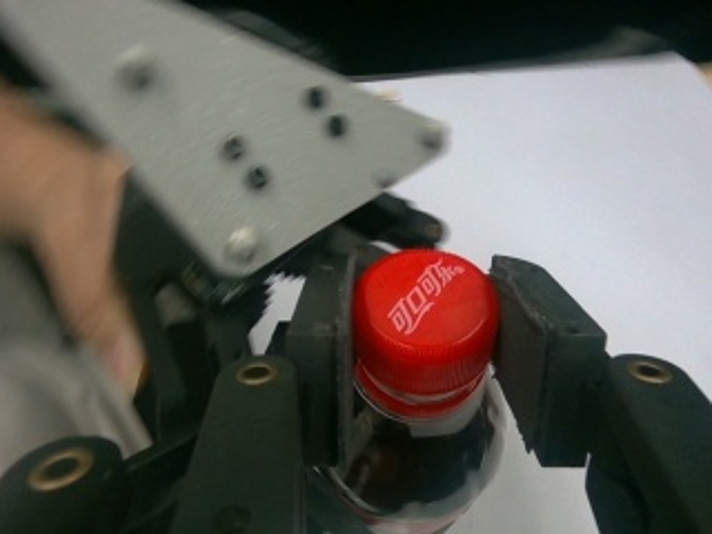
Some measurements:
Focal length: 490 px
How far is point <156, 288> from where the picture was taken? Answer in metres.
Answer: about 0.139m
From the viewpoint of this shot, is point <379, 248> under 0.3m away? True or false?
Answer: true
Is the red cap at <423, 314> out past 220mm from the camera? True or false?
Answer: false
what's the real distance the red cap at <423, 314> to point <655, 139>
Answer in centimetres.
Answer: about 47.1cm
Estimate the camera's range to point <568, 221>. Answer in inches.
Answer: about 15.5in
